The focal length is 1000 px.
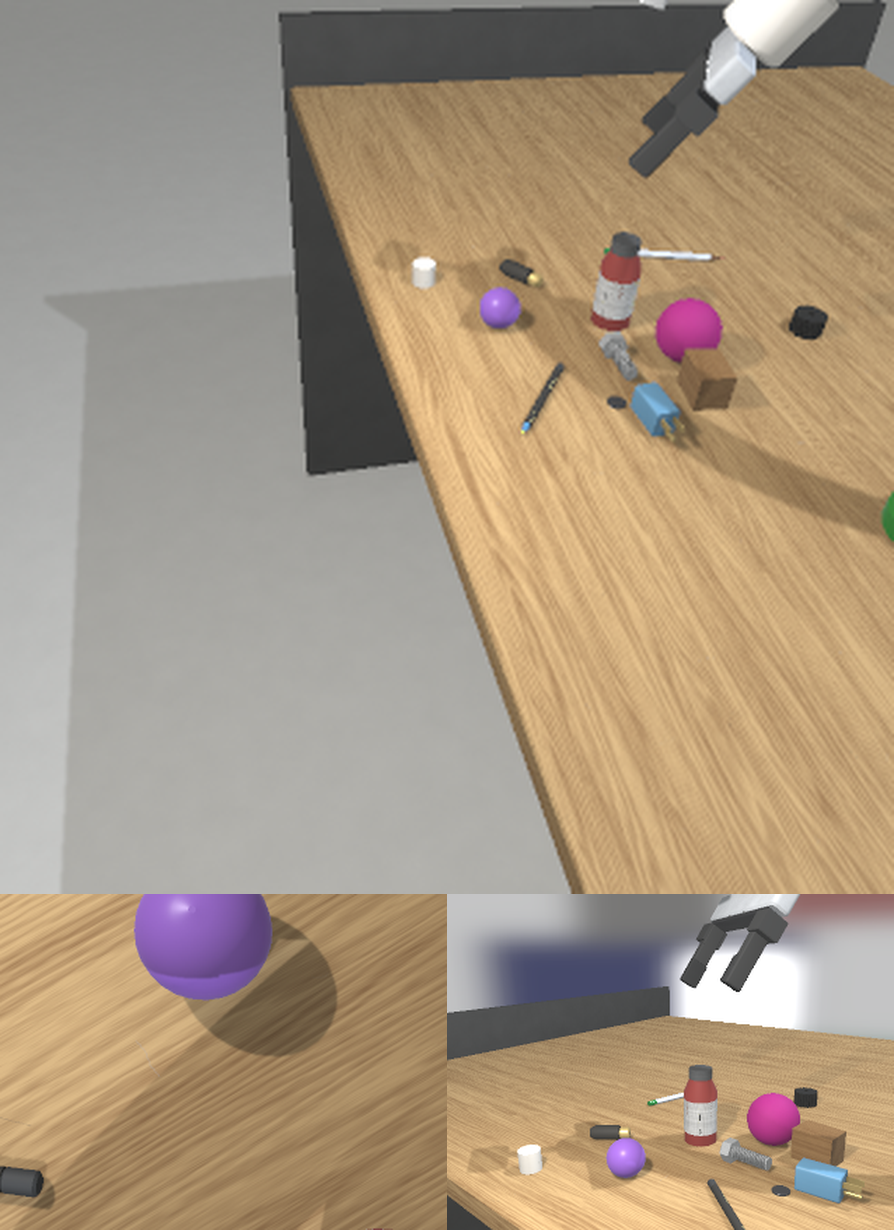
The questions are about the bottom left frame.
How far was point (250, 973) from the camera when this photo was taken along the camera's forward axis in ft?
1.018

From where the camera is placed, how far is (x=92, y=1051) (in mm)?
339

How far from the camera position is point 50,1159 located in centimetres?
33.5

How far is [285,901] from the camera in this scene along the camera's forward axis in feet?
1.113
